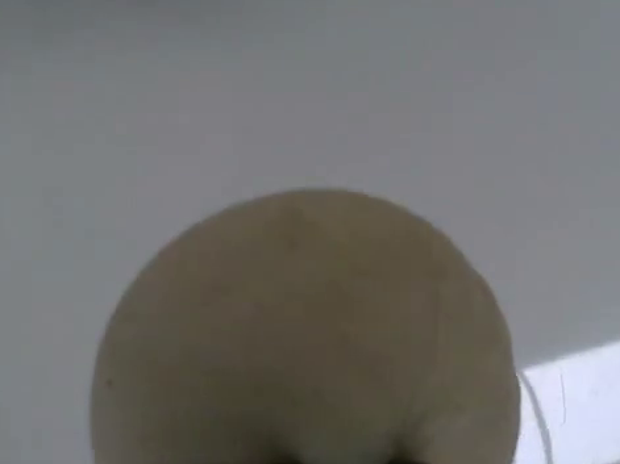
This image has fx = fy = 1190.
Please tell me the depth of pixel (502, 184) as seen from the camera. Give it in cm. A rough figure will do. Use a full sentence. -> The distance between the lens and pixel (502, 184) is 22 centimetres.
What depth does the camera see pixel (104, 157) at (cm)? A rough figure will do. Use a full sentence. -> Pixel (104, 157) lies at roughly 20 centimetres from the camera.
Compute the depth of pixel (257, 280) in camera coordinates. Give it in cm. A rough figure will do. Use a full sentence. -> Measured from the camera, pixel (257, 280) is 12 centimetres away.
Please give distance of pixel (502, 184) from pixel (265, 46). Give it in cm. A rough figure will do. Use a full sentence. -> Pixel (502, 184) and pixel (265, 46) are 5 centimetres apart.
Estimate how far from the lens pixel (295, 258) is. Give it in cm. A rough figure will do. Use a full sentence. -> Pixel (295, 258) has a depth from the camera of 12 centimetres.
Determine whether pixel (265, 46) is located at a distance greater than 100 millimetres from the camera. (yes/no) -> yes
